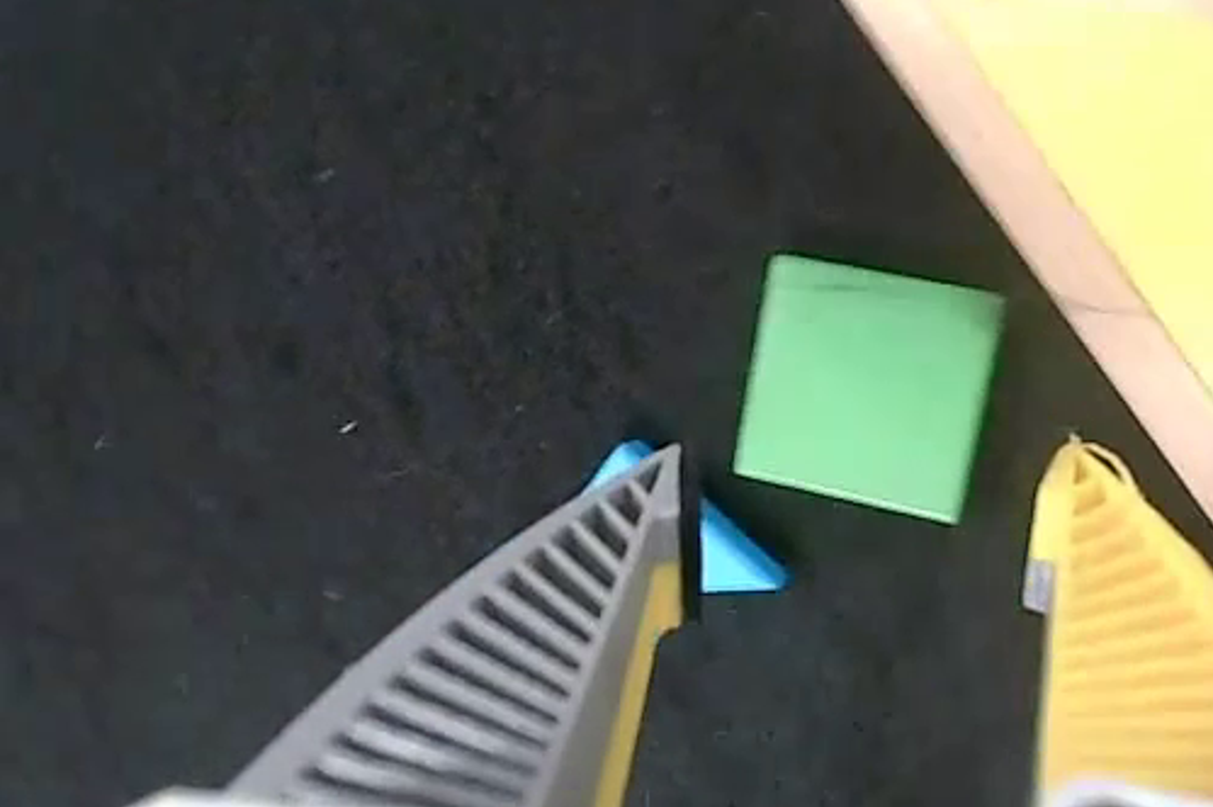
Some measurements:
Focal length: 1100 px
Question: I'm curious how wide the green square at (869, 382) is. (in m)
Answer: 0.036 m

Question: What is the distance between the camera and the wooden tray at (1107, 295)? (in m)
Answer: 0.160 m

